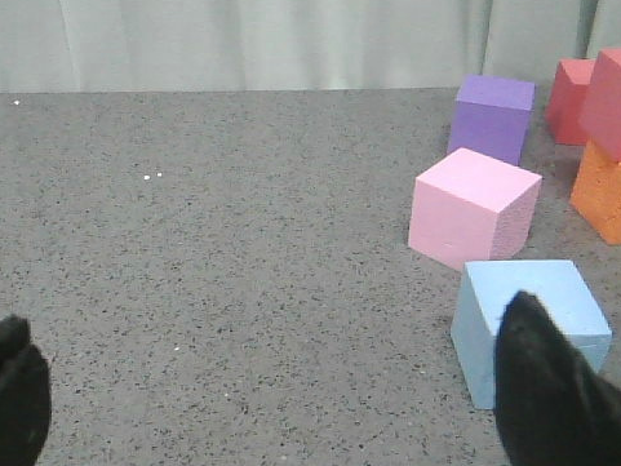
Camera distance of the spot at pixel 40,359? Tell me briefly. Answer: I'd estimate 9.1 centimeters.
Tell me the distance between the camera and the spot at pixel 413,377. Tell me briefly. Answer: The spot at pixel 413,377 sits about 37.1 centimeters away.
How far does the camera sit from the spot at pixel 354,394? Tell me briefly. Answer: I'd estimate 36.0 centimeters.
I wonder if the spot at pixel 316,21 is further away from the camera than the spot at pixel 233,242. Answer: yes
What is the direct line distance between the spot at pixel 316,21 and the spot at pixel 582,285? Tell me briefly. Answer: Just about 43.0 centimeters.
